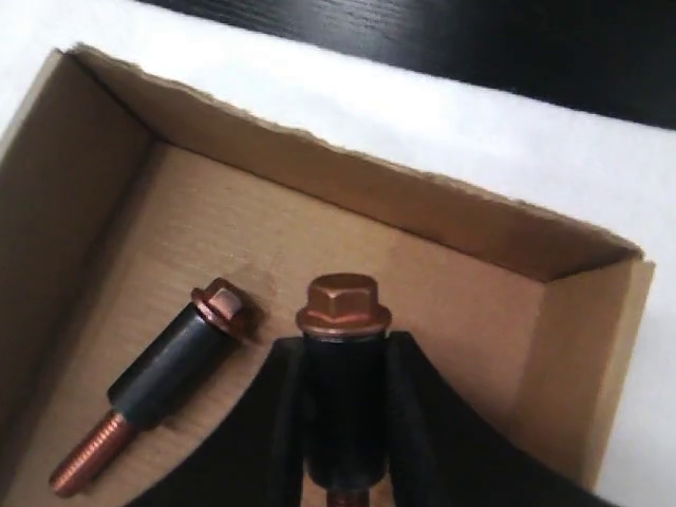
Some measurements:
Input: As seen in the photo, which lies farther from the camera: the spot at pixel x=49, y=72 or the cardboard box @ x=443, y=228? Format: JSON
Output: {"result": "cardboard box @ x=443, y=228"}
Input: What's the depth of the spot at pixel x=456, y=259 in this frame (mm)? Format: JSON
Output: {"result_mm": 173}
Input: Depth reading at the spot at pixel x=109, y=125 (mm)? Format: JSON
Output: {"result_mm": 160}
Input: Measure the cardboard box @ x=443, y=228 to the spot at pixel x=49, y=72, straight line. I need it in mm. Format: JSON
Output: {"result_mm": 114}
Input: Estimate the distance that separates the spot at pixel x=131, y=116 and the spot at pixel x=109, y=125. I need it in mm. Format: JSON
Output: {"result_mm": 10}
